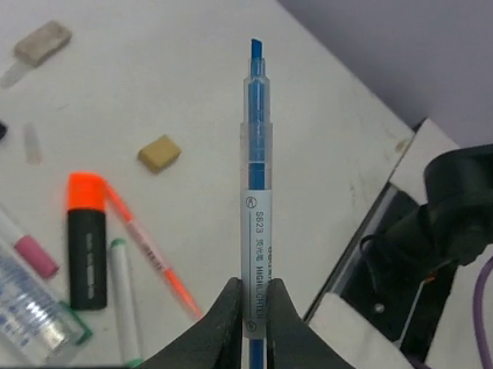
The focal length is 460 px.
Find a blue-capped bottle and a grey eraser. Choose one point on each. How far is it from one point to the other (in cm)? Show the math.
Blue-capped bottle: pixel (18, 307), depth ~ 27.3 cm
Grey eraser: pixel (51, 37), depth ~ 39.5 cm
Gap in the image plane ~ 22.2 cm
Depth gap = 39.5 - 27.3 = 12.2 cm
Total distance = sqrt(gap in the image plane**2 + depth gap**2) = sqrt(22.2**2 + 12.2**2) = 25.3 cm
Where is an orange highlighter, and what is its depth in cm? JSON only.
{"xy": [136, 229], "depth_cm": 35.2}
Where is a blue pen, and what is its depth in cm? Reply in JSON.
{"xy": [255, 142], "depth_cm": 14.1}
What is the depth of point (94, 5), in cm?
45.7
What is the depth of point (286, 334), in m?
0.101
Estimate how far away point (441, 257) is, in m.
0.415
